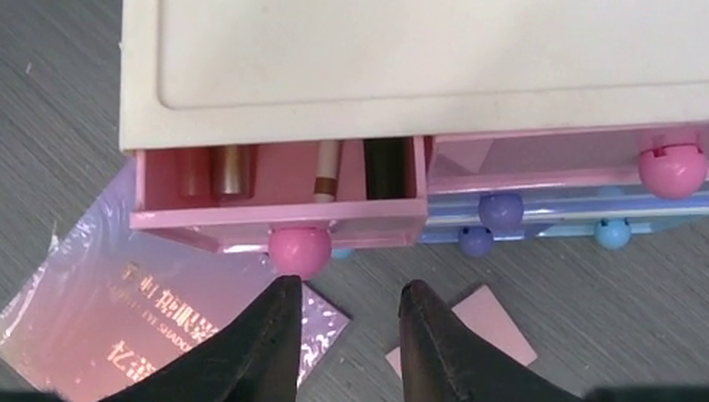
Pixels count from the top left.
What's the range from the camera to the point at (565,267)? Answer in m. 0.381 metres
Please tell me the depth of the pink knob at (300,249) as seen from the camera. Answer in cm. 17.6 centimetres
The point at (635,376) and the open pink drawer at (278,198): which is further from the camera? the point at (635,376)
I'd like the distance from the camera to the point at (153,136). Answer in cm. 15.5 centimetres
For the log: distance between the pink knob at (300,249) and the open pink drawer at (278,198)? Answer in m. 0.015 metres
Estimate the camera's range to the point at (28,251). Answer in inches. 15.9 inches
